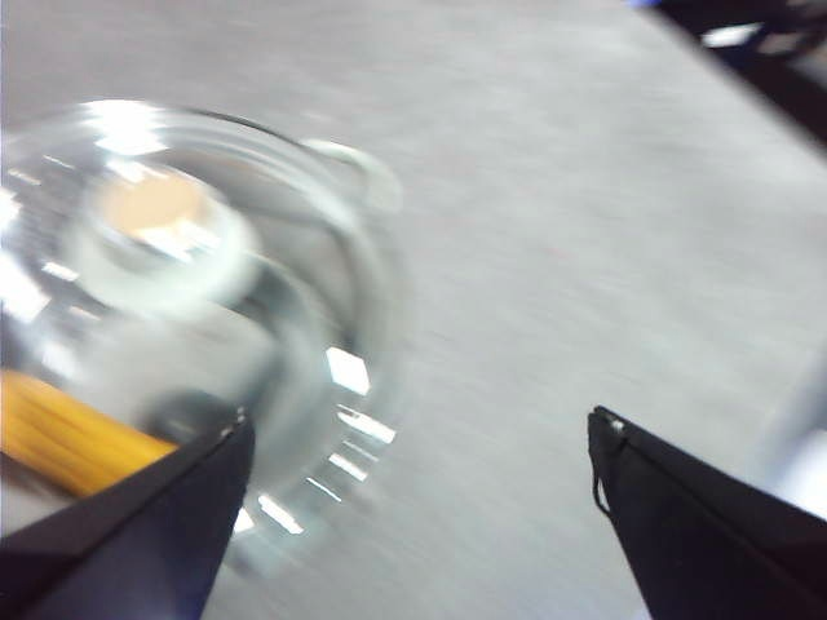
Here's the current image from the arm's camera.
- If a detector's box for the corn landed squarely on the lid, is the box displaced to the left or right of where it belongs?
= right
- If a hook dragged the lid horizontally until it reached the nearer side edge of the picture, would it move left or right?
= left
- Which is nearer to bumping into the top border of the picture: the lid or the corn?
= the lid
